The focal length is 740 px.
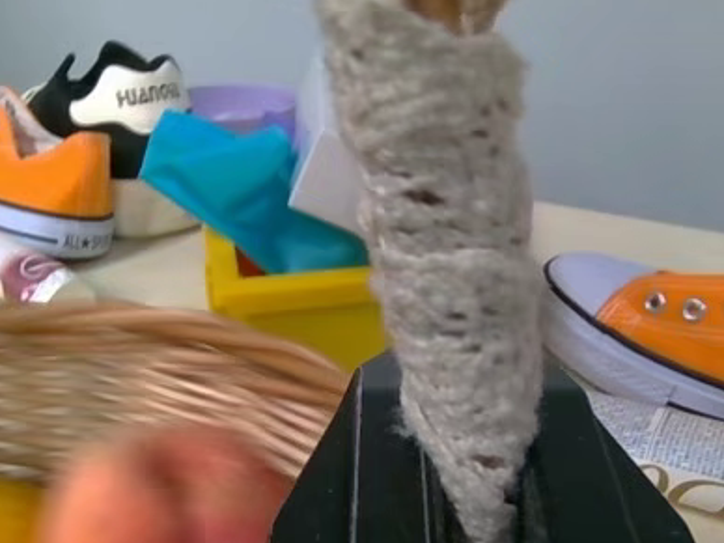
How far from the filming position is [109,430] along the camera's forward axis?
0.763 feet

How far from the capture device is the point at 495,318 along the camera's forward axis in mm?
60

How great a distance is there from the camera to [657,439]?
0.290 m

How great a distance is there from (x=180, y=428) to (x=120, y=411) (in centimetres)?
2.3

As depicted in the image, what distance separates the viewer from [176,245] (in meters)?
0.538

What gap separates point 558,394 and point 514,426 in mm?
10

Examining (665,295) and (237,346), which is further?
(665,295)

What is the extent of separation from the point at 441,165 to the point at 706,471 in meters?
0.259

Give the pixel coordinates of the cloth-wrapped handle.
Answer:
[431,172]

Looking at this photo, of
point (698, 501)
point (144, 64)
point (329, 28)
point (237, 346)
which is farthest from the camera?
point (144, 64)

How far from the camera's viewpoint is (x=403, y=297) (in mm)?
61

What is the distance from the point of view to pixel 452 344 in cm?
6.1

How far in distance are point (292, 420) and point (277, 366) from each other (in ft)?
0.054

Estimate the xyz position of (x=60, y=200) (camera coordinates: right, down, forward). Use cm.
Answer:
(-19.1, -4.4, 47.5)

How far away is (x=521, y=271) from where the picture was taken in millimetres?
61

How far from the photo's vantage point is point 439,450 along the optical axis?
0.062 meters

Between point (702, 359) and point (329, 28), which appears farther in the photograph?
point (702, 359)

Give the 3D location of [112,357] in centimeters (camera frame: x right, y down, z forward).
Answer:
(-7.7, 2.7, 22.7)
